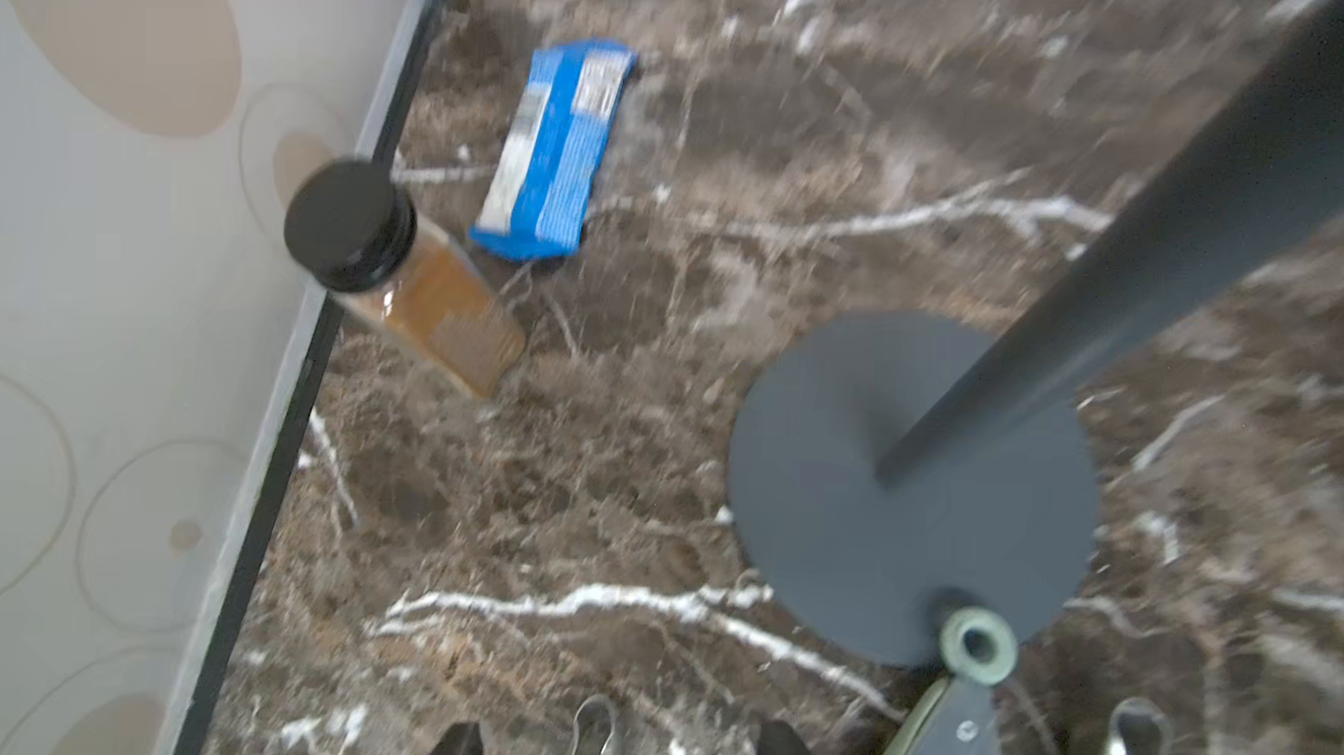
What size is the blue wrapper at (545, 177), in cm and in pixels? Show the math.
Physical span ≈ 13.2 cm
Endpoints: (516, 260), (594, 40)
Span in pixels = √((594 - 516)² + (260 - 40)²) = 233 px
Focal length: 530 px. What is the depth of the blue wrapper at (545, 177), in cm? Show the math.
Depth = focal length · physical span / span in pixels = 530 · 13.2 / 233 = 30.0 cm
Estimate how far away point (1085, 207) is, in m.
0.233
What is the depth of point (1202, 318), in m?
0.213
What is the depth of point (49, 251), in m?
0.232
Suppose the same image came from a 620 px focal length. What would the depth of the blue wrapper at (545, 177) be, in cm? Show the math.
Depth = focal length · physical span / span in pixels = 620 · 13.2 / 233 = 35.1 cm
